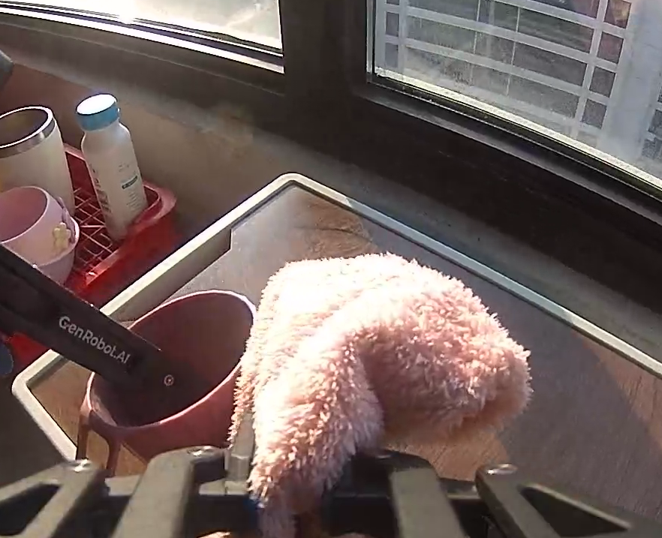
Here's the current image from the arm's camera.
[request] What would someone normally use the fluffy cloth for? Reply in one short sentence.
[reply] It is normally used for wiping or drying things.
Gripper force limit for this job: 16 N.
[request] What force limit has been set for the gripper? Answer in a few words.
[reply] 16 N
[request] how far away is the pink mug located at (x=34, y=228) from the steel tumbler located at (x=26, y=160)
[reply] 3.6 in
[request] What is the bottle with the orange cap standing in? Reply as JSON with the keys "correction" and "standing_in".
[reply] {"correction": "The bottle's cap is blue, not orange.", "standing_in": "a red basket"}
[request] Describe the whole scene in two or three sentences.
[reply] A gripper is holding a fluffy pink cloth over a brown tabletop with a pale rim, next to a pink mug. A dark arm marked GenRobot.AI reaches into the mug from the left. Behind them, a red basket holds a bottle and cups beside sunlit windows.
[request] Say which is more distant from the camera: the fluffy pink cloth located at (x=379, y=363) or the steel tumbler located at (x=26, y=160).
[reply] The steel tumbler
